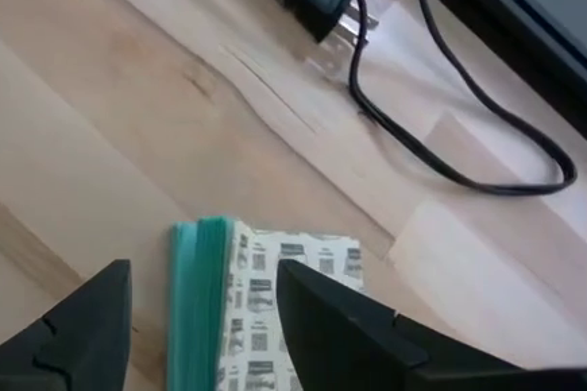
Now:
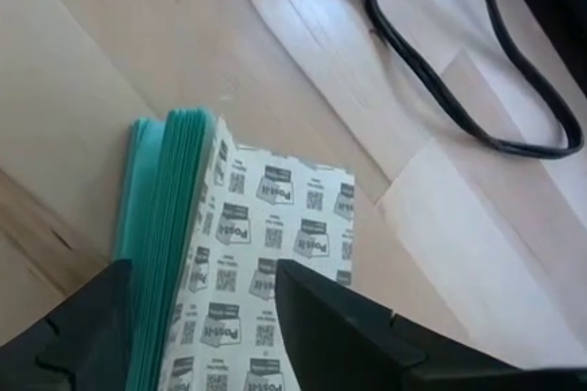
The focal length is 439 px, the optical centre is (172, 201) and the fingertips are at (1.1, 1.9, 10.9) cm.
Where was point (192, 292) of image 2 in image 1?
[232, 356]
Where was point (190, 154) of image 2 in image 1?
[217, 252]
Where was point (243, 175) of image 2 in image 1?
[263, 255]
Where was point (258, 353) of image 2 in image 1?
out of view
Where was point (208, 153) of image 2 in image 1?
[230, 250]
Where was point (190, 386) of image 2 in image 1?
out of view
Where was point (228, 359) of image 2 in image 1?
out of view
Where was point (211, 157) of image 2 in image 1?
[232, 252]
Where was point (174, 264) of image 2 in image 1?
[214, 338]
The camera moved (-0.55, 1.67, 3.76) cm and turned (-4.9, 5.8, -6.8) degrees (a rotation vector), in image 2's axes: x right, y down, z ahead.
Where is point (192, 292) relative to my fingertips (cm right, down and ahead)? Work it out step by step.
Match in image 1: (232, 356)
Lens distortion: small
Corrected for the turn = (232, 356) rotated by (4.9, -5.8, 6.8) degrees = (170, 317)
Parallax in y = 317 − 292 = 25 px
Pixels from centre = 317 − 201 = 116 px
Depth = (focal length × move down − pixels from centre × move ahead) ÷ parallax = (439 × 1.67 − 116 × 3.76) ÷ 25 = (733.13 − 436.16) ÷ 25 = 296.97 ÷ 25 = 11.9 cm
Right of the camera = (x − centre x) × depth ÷ focal length = (192 − 172) × 11.9 ÷ 439 = 0.5 cm
Down from the camera = (y − centre y) × depth ÷ focal length = (292 − 201) × 11.9 ÷ 439 = 2.5 cm
Offset = (right, down, depth) − fingertips = (0.5, 2.5, 11.9) − (1.1, 1.9, 10.9) = (-0.6, 0.6, 1.0) cm
Would closing now pinch that exact spot? maybe
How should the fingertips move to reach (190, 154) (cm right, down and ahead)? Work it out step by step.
Match in image 1: (217, 252)
Lens distortion: small
Corrected for the turn = (217, 252) rotated by (4.9, -5.8, 6.8) degrees = (168, 216)
Parallax in y = 216 − 154 = 62 px
Pixels from centre = 216 − 201 = 15 px
Depth = (focal length × move down − pixels from centre × move ahead) ÷ parallax = (439 × 1.67 − 15 × 3.76) ÷ 62 = (733.13 − 56.4) ÷ 62 = 676.73 ÷ 62 = 10.9 cm
Right of the camera = (x − centre x) × depth ÷ focal length = (190 − 172) × 10.9 ÷ 439 = 0.4 cm
Down from the camera = (y − centre y) × depth ÷ focal length = (154 − 201) × 10.9 ÷ 439 = -1.2 cm
Offset = (right, down, depth) − fingertips = (0.4, -1.2, 10.9) − (1.1, 1.9, 10.9) = (-0.7, -3.1, 0.0) cm
Would closing now pinch that exact spot? no
